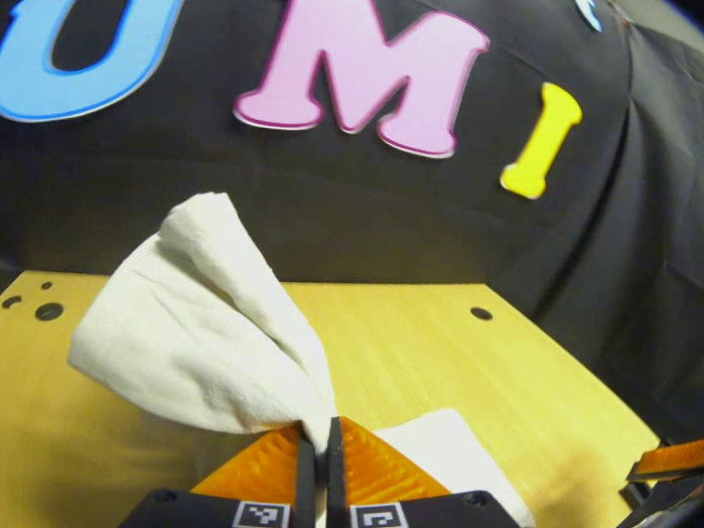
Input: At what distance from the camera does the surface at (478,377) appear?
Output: about 52.3 centimetres
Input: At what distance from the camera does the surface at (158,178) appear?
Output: about 41.0 centimetres
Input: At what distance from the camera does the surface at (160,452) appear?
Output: about 24.4 centimetres
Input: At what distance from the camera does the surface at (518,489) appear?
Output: about 28.7 centimetres
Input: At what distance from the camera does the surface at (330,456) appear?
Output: about 10.0 centimetres
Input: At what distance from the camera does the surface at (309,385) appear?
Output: about 13.8 centimetres
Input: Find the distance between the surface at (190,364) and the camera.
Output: about 11.5 centimetres
